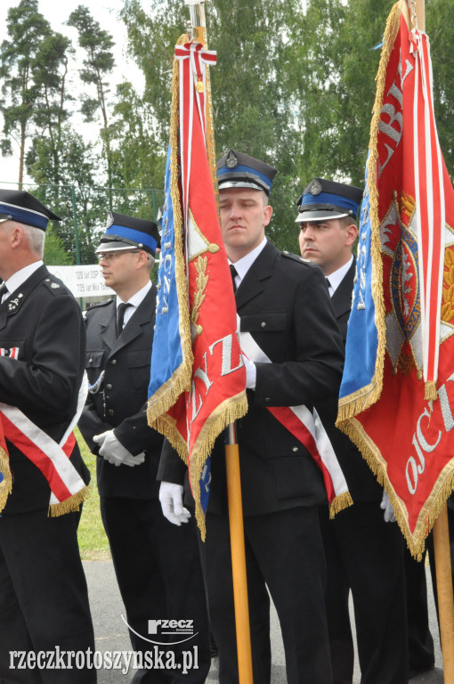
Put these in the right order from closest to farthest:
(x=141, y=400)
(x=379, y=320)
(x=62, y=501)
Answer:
(x=379, y=320) < (x=62, y=501) < (x=141, y=400)

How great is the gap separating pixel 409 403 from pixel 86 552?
3.92m

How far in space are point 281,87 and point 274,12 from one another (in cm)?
246

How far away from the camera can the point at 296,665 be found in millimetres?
2795

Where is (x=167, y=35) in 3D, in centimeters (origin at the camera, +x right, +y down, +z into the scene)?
(-189, -979, 2652)

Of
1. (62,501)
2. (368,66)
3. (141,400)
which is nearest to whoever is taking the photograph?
(62,501)

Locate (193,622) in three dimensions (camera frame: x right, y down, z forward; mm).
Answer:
(-151, 1272, 3760)

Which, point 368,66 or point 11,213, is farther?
point 368,66

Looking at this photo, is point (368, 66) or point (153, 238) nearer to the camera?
point (153, 238)

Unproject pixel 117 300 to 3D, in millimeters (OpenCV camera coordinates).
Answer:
(-559, -210, 4219)

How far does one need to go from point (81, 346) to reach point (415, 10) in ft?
5.72

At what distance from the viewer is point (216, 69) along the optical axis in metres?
27.5

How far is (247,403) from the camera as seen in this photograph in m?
2.69

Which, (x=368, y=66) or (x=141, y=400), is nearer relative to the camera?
(x=141, y=400)

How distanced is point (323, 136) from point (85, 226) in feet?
29.1

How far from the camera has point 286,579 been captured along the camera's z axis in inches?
110

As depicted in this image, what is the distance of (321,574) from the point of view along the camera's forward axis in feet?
9.41

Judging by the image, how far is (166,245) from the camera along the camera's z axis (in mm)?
2953

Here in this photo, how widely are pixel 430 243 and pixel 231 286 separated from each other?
0.66 metres

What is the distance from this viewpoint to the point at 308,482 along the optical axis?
2865mm

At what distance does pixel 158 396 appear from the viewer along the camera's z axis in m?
2.87

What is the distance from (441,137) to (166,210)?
1769 cm

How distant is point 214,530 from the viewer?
293 centimetres
